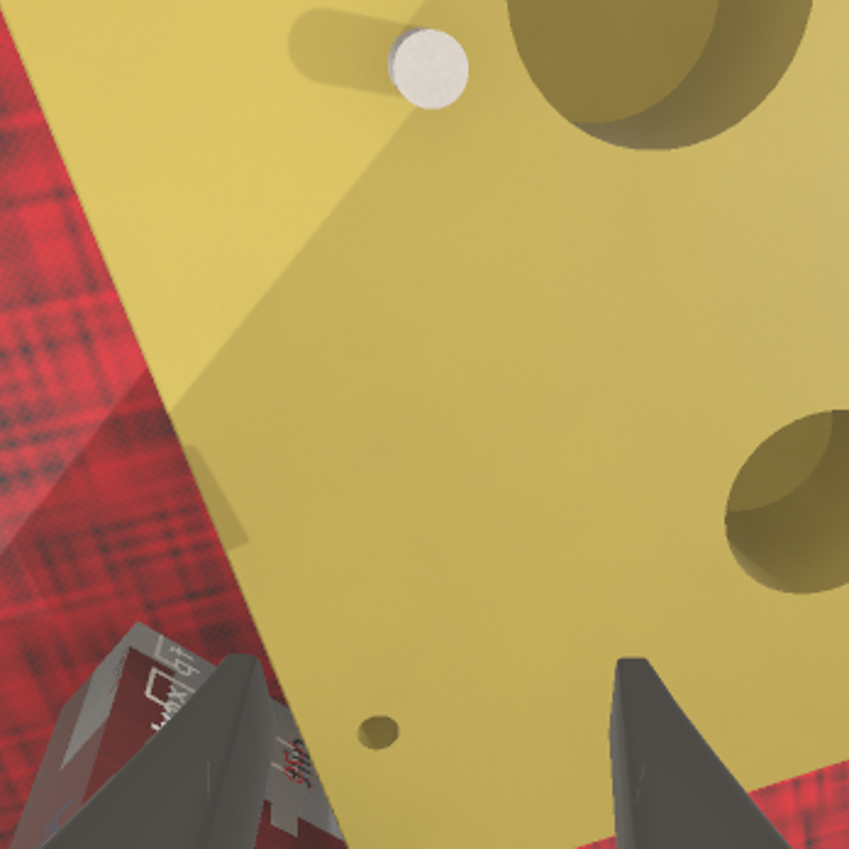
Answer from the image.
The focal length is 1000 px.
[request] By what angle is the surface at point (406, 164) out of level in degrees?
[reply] approximately 0 deg
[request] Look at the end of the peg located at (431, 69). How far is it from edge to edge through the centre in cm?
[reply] approximately 1 centimetre
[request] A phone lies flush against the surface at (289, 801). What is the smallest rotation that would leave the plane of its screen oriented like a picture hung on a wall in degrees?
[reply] approximately 0 deg
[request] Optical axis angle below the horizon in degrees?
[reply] approximately 67 deg
